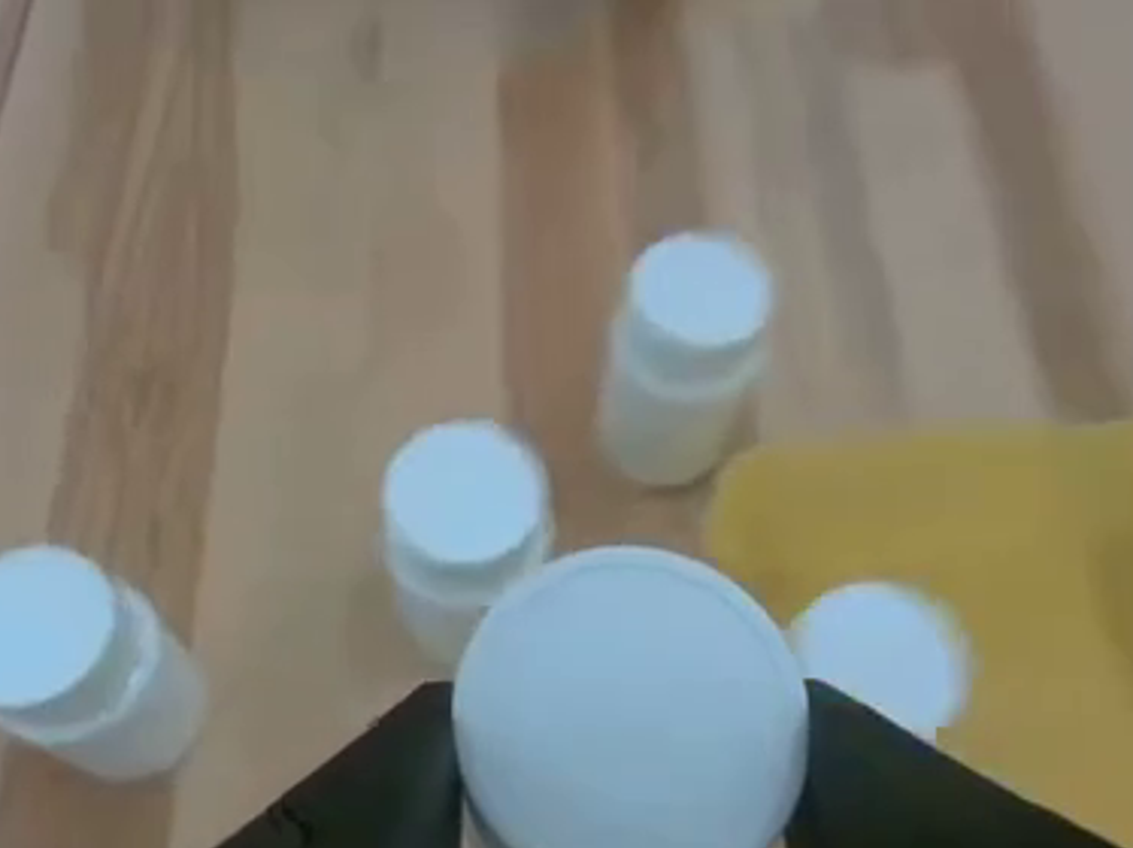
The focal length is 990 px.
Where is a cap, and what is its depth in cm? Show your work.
Location: (628, 707)
Edge pixels: (455, 729), (804, 729)
Size in the image = 804 − 455 = 349 px
True size ≈ 3.4 cm
Distance from the camera = focal length × true size / size in the image = 990 × 3.4 / 349 = 9.6 cm
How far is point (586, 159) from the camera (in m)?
0.350
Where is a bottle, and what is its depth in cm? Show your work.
Location: (62, 652)
Edge pixels: (26, 740), (126, 585)
Size in the image = √((126 − 26)² + (740 − 585)²) = 184 px
True size ≈ 4.0 cm
Distance from the camera = focal length × true size / size in the image = 990 × 4.0 / 184 = 21.5 cm
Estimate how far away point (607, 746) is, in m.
0.095
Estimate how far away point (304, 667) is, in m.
0.272
